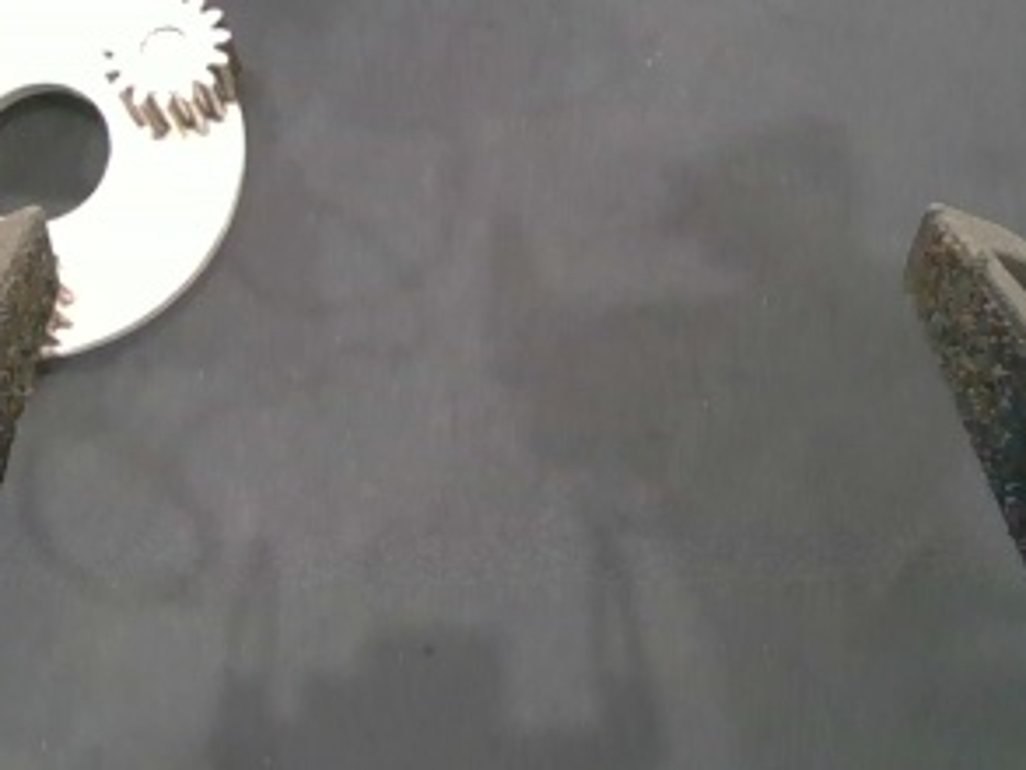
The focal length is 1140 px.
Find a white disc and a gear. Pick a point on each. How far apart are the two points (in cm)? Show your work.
White disc: pixel (29, 26), depth ≈ 39.6 cm
Gear: pixel (169, 71), depth ≈ 37.0 cm
Offset in the image plane ≈ 5.8 cm
Depth offset = 39.6 - 37.0 = 2.6 cm
Distance = sqrt(offset in the image plane^2 + depth offset^2) = sqrt(5.8^2 + 2.6^2) = 6.4 cm
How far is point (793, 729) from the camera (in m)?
0.330
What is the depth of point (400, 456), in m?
0.357
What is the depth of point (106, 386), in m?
0.368
